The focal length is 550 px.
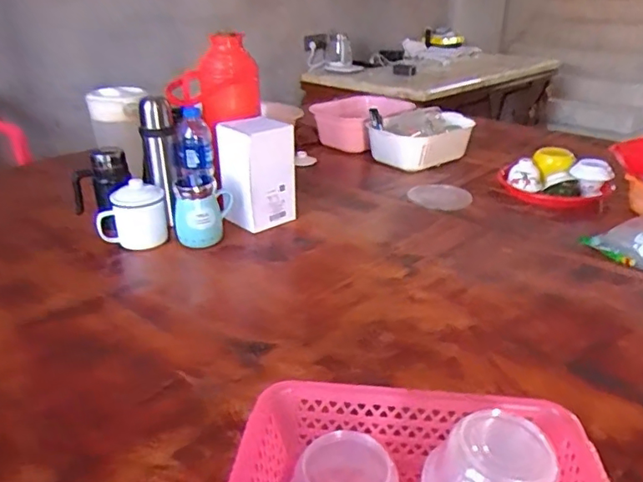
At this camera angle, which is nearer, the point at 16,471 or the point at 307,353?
the point at 16,471

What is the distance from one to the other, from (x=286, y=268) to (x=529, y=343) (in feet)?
1.353

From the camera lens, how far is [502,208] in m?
1.262

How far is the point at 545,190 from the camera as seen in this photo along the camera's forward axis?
128.9 centimetres

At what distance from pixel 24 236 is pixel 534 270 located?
0.951m

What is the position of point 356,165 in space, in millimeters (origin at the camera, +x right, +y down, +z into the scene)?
(104, -222, 1606)

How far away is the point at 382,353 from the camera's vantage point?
74.0cm

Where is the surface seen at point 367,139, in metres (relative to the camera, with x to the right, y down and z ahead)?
(0.138, -0.301, 1.624)

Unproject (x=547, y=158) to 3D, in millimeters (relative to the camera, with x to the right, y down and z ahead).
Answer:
(556, -203, 1348)

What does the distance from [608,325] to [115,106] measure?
101.2 cm

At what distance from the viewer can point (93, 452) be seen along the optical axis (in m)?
0.595

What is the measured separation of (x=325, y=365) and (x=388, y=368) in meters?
0.083

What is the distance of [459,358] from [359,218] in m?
0.507

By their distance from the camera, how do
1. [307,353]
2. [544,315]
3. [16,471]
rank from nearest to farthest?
[16,471] < [307,353] < [544,315]

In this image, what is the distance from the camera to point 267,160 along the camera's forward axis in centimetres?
106.9

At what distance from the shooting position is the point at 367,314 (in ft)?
2.689

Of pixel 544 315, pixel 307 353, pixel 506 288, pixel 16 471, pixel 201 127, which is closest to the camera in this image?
pixel 16 471

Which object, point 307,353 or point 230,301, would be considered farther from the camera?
point 230,301

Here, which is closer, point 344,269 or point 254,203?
point 344,269

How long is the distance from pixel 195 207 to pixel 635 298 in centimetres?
75.0

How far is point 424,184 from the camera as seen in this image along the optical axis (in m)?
1.375

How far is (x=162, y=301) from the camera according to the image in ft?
2.871

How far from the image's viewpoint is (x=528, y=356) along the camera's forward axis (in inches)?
28.79
